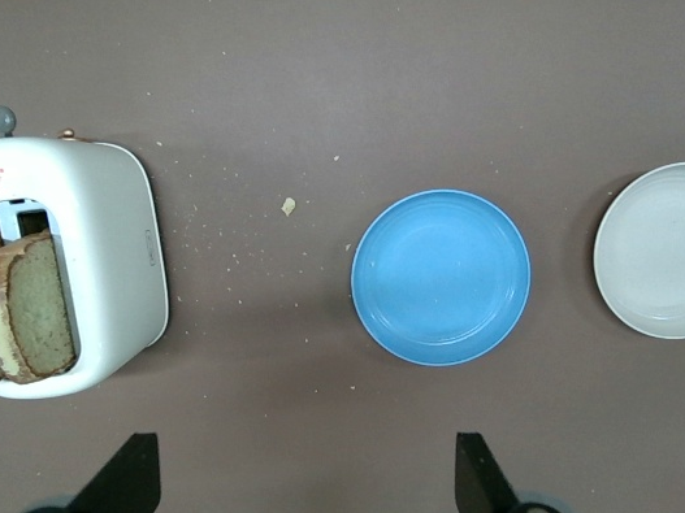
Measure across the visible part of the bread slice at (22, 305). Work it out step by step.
True size ≈ 10.5 cm
Edge pixels: (10, 242), (38, 380)
Apparent size = √((38 - 10)² + (380 - 242)²) = 141 px
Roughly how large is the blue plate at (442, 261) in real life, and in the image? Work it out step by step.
True size ≈ 19.5 cm
Edge pixels: (352, 277), (529, 277)
Apparent size = 529 - 352 = 177 px
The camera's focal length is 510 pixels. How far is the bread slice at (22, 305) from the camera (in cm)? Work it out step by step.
Depth = focal length × true size / apparent size = 510 × 10.5 / 141 = 38.0 cm
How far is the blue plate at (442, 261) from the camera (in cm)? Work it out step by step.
Depth = focal length × true size / apparent size = 510 × 19.5 / 177 = 56.2 cm
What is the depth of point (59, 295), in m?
0.41
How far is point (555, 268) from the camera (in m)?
0.58
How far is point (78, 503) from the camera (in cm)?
11.5
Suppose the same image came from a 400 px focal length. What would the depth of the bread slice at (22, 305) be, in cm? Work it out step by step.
Depth = focal length × true size / apparent size = 400 × 10.5 / 141 = 29.8 cm
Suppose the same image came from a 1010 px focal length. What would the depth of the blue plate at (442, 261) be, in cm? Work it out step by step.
Depth = focal length × true size / apparent size = 1010 × 19.5 / 177 = 111.3 cm
